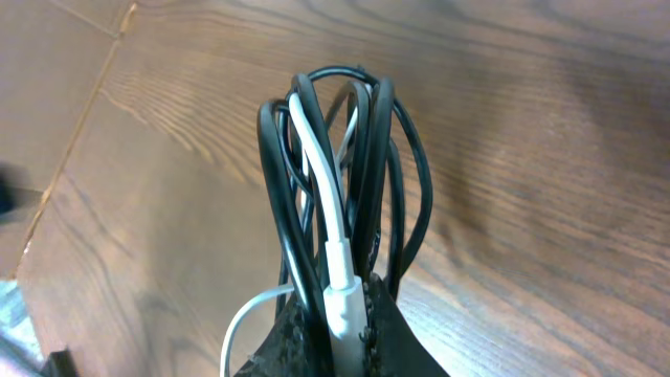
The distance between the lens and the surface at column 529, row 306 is 21.9cm.
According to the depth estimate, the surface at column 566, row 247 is 21.6cm from the camera.
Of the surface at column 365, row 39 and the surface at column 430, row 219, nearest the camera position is the surface at column 430, row 219.
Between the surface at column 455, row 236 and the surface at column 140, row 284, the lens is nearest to the surface at column 455, row 236.
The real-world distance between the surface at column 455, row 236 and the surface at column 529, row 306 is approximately 6.5cm.
